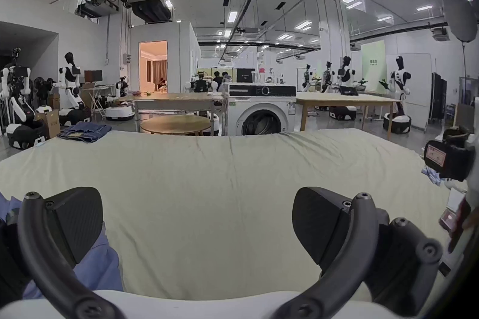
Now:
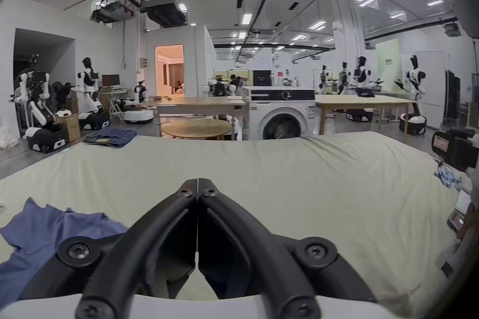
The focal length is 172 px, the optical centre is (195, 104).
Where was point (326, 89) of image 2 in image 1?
[310, 88]
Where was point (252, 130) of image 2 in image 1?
[230, 126]
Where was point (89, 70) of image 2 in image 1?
[71, 65]
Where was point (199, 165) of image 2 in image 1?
[170, 160]
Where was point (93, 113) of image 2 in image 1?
[74, 109]
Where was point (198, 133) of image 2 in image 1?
[177, 129]
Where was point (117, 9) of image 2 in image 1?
[102, 4]
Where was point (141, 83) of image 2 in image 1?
[122, 79]
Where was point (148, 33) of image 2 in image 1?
[132, 28]
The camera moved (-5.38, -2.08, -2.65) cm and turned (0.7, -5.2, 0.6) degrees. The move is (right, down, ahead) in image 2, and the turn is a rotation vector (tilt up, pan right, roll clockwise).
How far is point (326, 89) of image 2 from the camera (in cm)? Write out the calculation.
Same point in image 1: (310, 88)
Lens distortion: too large to triangulate
Depth ≈ 521.1 cm
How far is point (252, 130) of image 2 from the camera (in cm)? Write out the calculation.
Same point in image 1: (230, 126)
Lens distortion: small
Without the rotation = (230, 126) rotated by (-0.7, 5.2, -0.6) degrees = (247, 128)
Parallax in x = 247 − 252 = -5 px, too small to triangulate
Depth ≈ 132.6 cm
